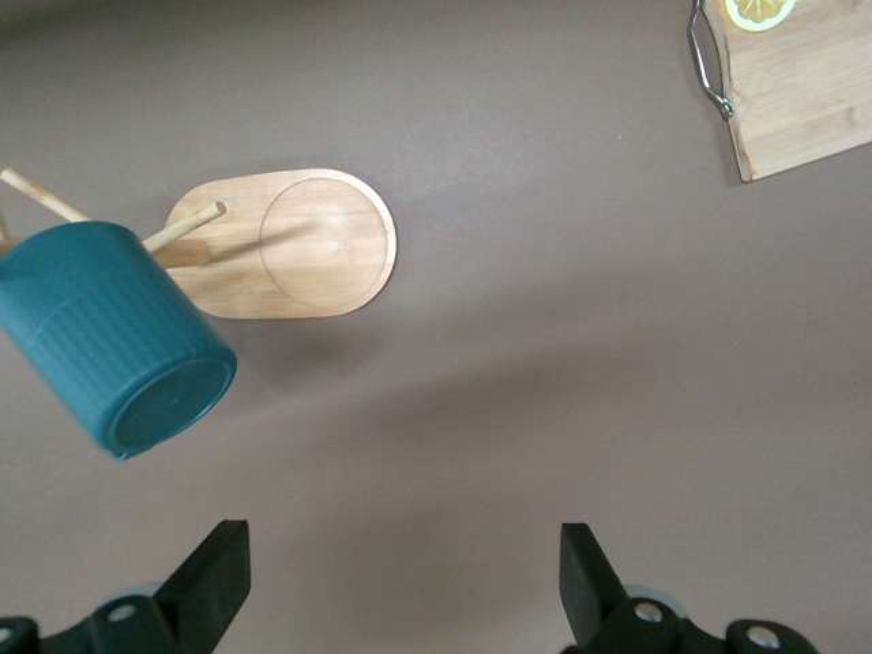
How far away along the pointing direction is the cup from the gripper fingertips? Answer in centimetres. Return JSON.
Answer: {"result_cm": 8.1}
Say how far the tool tip is from the rack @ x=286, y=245. Answer in centimetres. Return JSON.
Answer: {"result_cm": 37.8}
In the wrist camera image, what side-to-side and up-down translation aligns the tool tip with the cup? Answer in centimetres. Return JSON. Positive means left and up.
Answer: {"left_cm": 14.0, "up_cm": 5.1}
